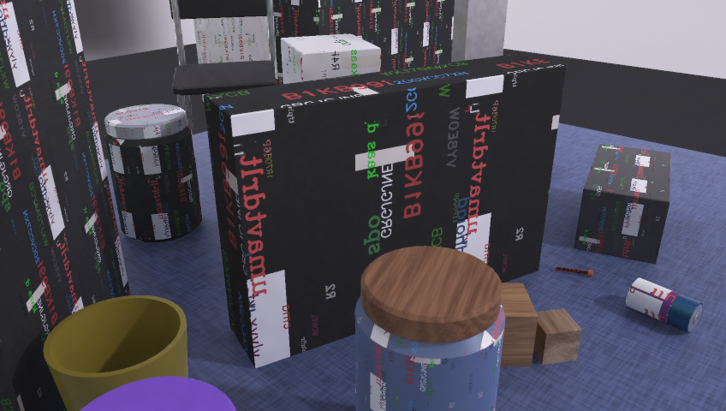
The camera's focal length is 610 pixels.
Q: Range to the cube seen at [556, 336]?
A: 0.439m
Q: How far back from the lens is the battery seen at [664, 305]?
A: 0.481m
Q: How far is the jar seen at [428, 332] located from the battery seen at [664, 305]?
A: 0.289m
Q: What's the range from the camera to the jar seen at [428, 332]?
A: 0.281m
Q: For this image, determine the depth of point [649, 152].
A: 0.666m
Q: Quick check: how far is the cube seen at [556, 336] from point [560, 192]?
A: 0.328m
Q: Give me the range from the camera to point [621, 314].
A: 0.504m
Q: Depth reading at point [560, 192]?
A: 0.732m
